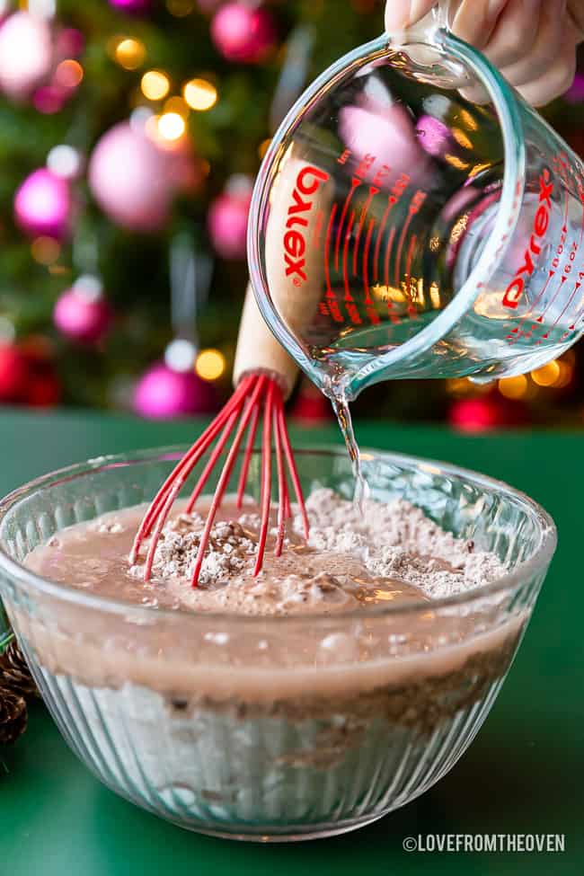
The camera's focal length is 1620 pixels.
In terms of depth, which comes first from the camera: the red whisk or the red ornament at column 485, row 414? Tell me briefly. The red whisk is nearer the lens.
